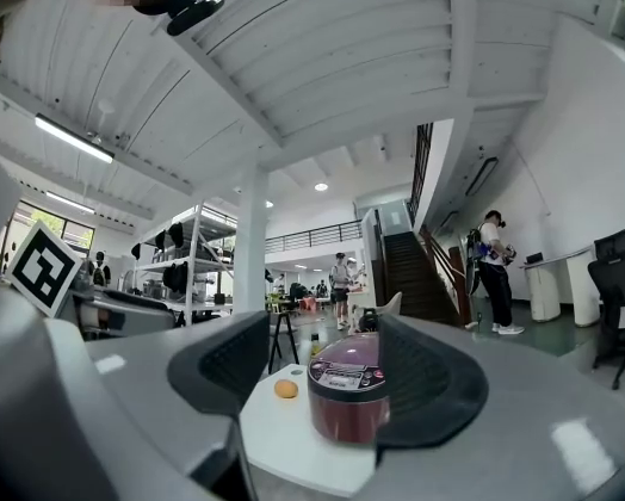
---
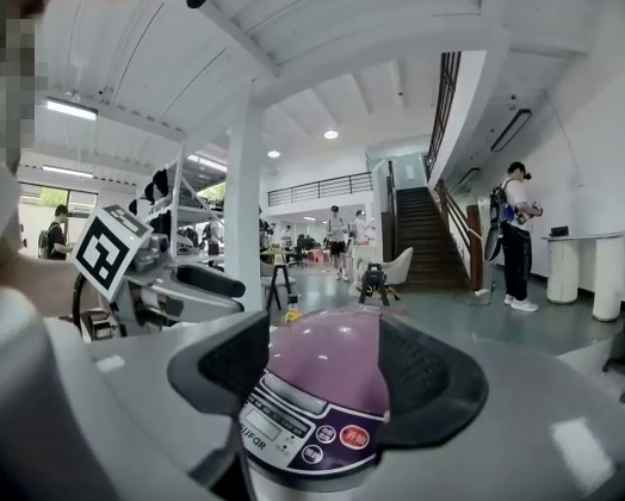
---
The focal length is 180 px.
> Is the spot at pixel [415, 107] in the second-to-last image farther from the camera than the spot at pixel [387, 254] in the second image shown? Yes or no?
No
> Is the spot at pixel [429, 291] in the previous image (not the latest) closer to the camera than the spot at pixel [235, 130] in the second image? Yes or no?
No
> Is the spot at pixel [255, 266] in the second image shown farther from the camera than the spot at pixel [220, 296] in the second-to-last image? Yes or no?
No
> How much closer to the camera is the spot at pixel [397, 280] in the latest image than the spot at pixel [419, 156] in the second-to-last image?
2.09 m
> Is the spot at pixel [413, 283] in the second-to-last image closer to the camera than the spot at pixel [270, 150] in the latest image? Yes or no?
Yes
